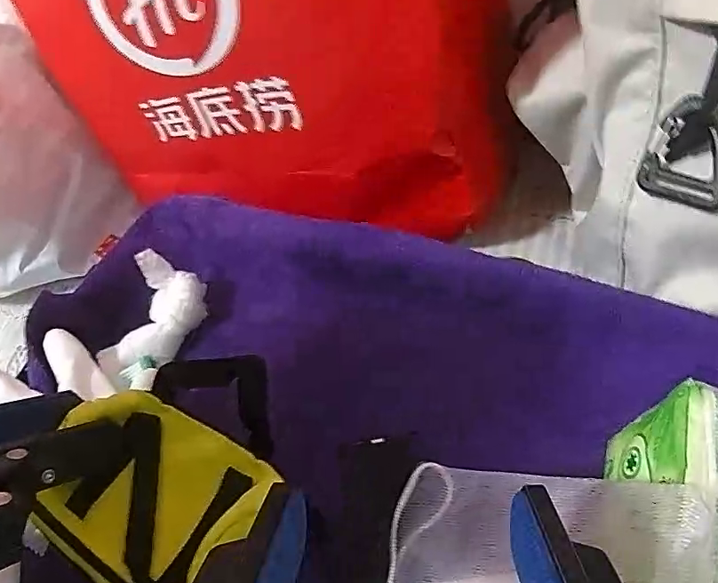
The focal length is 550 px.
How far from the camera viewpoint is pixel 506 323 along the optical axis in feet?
0.697

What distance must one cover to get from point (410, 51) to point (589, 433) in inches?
6.09

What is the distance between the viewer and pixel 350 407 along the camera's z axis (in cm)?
22.0

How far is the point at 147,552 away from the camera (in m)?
0.162

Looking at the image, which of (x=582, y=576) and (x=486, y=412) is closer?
(x=582, y=576)

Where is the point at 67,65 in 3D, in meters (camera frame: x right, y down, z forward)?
(-0.162, -0.129, 0.254)

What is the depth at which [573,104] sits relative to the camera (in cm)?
20.0

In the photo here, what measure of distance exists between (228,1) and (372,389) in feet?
0.558

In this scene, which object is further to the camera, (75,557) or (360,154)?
(360,154)

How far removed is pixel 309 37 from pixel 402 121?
0.166 feet

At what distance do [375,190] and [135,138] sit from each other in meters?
0.145

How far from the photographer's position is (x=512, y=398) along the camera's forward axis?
0.200m

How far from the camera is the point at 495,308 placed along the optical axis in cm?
21.4

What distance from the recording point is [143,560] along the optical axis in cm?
16.0

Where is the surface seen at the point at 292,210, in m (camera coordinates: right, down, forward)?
(-0.034, -0.042, 0.278)

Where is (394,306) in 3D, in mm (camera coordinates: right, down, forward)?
(15, 6, 240)

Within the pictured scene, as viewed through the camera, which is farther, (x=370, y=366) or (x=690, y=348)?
(x=370, y=366)

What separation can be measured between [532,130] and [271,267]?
0.140 meters

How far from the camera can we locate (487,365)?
21.2cm

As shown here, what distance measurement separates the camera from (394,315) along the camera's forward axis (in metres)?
0.240

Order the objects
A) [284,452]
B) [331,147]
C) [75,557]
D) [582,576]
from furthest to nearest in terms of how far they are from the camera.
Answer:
[331,147] > [284,452] > [75,557] > [582,576]

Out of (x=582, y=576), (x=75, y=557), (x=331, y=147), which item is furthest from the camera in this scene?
(x=331, y=147)
